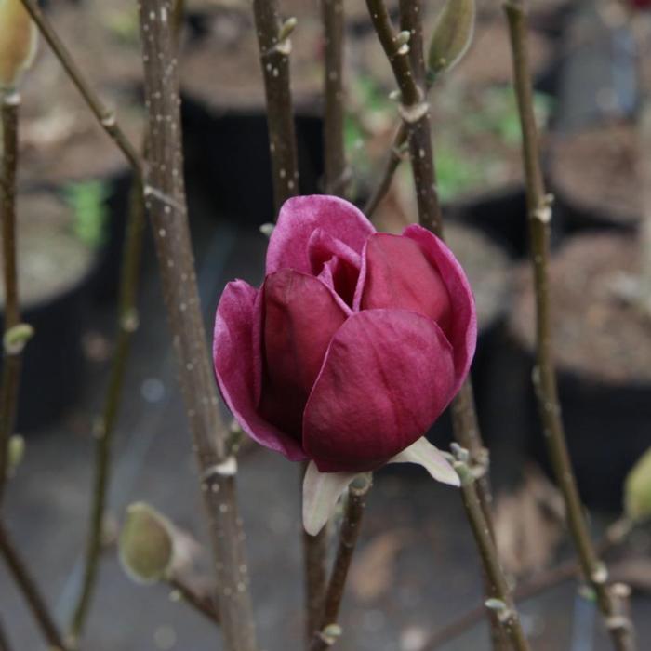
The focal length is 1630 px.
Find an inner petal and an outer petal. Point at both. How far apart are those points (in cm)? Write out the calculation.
Inner petal: pixel (295, 343), depth ≈ 49.7 cm
Outer petal: pixel (245, 367), depth ≈ 51.0 cm
Offset across the image ≈ 1.8 cm
Depth offset = 51.0 - 49.7 = 1.3 cm
Distance = √(offset across the image² + depth offset²) = √(1.8² + 1.3²) = 2.2 cm
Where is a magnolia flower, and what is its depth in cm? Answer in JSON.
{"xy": [347, 343], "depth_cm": 48.9}
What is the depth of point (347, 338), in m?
0.489
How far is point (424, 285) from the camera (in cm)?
50.6
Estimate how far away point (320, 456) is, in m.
0.505
